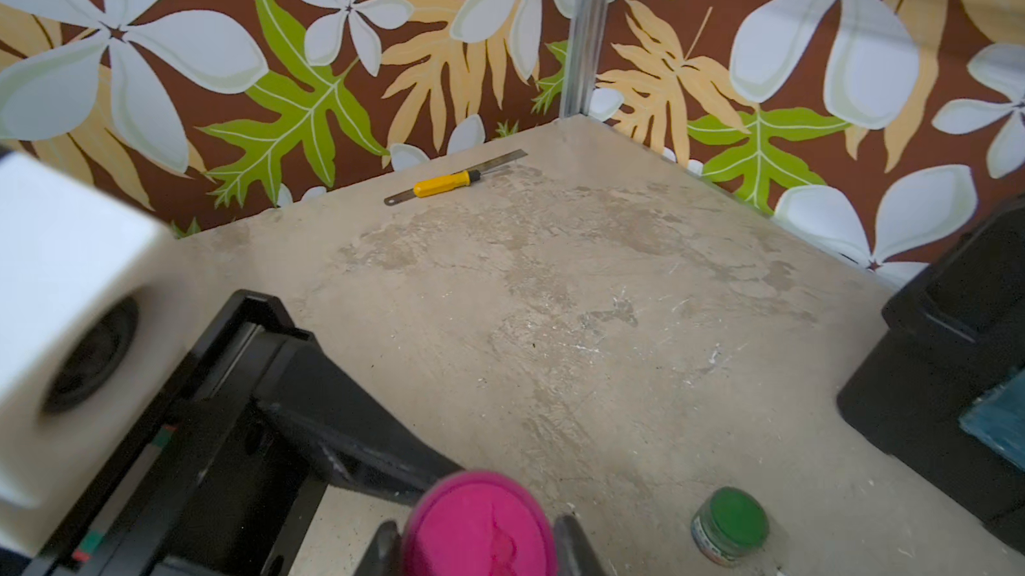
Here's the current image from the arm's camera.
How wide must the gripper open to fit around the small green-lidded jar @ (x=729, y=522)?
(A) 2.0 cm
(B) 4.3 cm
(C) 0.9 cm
(B)

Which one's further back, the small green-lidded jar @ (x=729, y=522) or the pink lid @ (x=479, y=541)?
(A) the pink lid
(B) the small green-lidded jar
(B)

